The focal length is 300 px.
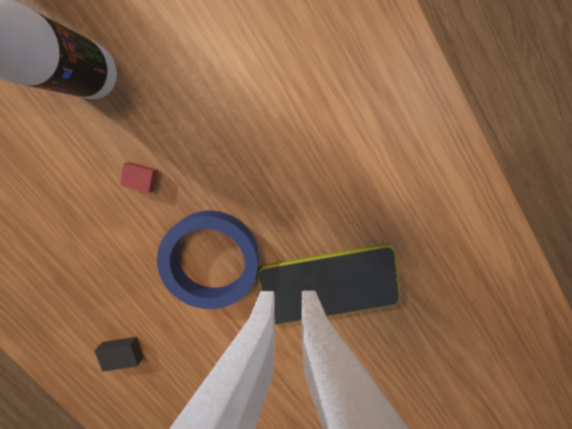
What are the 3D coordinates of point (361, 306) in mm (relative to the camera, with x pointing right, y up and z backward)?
(84, -102, -338)

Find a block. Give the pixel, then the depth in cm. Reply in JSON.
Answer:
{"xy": [138, 177], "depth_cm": 29.5}

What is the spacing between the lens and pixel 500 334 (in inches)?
14.07

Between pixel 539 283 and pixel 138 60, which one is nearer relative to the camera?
pixel 138 60

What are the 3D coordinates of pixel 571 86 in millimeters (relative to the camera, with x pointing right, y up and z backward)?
(848, 381, -899)

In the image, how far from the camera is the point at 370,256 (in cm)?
32.4

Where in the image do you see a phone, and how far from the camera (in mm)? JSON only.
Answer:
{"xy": [333, 281], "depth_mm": 330}

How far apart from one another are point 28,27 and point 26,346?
0.35 metres

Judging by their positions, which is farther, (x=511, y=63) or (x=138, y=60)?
(x=511, y=63)

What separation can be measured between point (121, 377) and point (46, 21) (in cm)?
36.8

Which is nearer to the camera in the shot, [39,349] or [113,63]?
[113,63]

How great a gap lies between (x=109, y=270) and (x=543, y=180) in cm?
121.0

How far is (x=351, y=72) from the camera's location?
0.29 meters

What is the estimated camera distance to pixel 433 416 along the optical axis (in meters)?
0.39

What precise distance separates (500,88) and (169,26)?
0.99 meters

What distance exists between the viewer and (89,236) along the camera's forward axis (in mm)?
324

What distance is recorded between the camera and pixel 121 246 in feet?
1.07

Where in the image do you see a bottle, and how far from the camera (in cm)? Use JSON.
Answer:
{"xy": [51, 54], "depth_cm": 20.7}

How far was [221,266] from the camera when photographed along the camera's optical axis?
334 mm

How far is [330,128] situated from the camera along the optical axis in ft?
0.98
